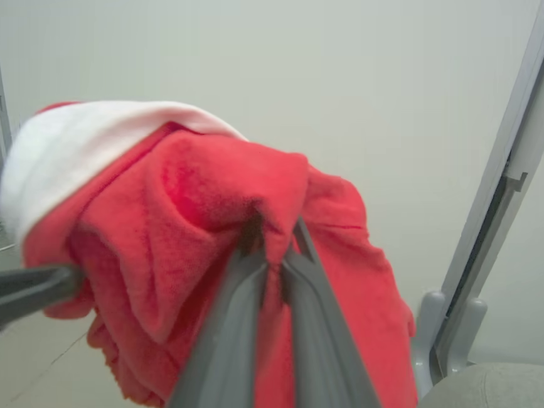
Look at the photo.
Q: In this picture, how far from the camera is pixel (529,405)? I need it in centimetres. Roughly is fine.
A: 28
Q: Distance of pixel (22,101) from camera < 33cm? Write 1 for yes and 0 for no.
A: 0
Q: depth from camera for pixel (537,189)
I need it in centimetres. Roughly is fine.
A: 50
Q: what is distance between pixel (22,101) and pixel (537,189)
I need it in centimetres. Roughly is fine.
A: 102
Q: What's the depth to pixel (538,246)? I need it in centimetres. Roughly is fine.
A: 54
